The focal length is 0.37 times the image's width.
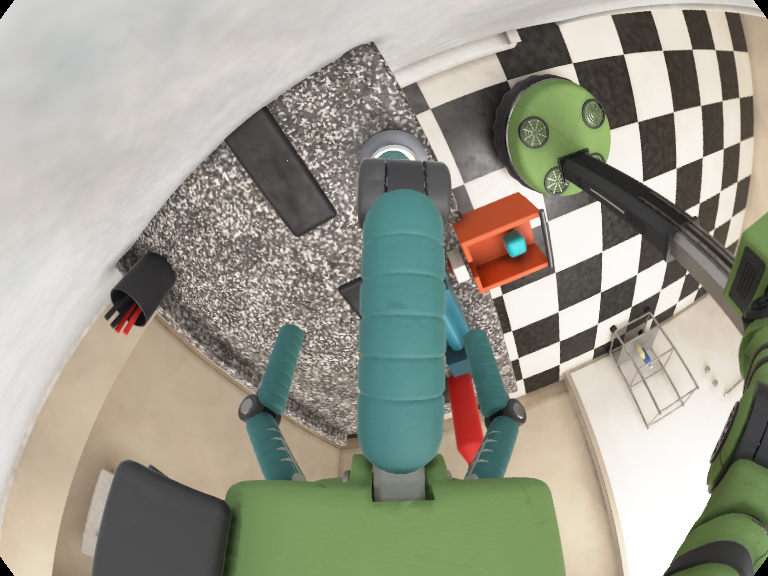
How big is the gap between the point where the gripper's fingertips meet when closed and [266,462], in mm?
89

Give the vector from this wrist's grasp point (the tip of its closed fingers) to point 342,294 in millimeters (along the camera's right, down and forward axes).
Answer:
(-80, 10, 399)

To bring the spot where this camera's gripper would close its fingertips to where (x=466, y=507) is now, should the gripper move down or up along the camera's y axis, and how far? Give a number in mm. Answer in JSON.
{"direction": "down", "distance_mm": 29}

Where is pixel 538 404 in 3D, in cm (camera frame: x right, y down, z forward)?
(160.1, 120.7, 245.4)

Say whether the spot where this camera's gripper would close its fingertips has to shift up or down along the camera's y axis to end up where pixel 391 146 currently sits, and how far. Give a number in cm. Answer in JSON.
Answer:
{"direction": "up", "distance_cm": 17.3}

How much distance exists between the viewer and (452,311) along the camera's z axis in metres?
0.464

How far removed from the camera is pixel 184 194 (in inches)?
15.67

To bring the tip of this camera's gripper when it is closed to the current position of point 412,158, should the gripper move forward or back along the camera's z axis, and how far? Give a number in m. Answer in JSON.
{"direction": "forward", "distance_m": 0.188}

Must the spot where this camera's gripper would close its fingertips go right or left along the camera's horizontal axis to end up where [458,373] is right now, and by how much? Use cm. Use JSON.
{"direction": "right", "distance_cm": 14.1}

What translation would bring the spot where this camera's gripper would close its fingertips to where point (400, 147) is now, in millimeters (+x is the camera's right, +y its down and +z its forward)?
(19, -171, 181)

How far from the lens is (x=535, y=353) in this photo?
2.129m

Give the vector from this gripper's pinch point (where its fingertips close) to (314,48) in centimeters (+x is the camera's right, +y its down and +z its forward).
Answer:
(-6.8, -23.2, 6.6)

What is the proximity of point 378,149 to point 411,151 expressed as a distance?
4.0cm

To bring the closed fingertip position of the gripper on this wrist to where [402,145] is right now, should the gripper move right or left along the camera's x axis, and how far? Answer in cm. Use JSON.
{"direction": "right", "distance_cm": 2.2}

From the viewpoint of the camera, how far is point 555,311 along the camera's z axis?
1819mm

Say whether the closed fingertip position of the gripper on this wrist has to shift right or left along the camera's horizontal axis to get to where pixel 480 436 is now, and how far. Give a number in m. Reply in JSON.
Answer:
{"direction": "right", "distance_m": 0.221}

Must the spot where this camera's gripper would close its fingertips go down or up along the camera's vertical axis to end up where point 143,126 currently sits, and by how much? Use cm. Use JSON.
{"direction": "up", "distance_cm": 10.5}

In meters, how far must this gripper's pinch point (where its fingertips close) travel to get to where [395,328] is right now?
0.093
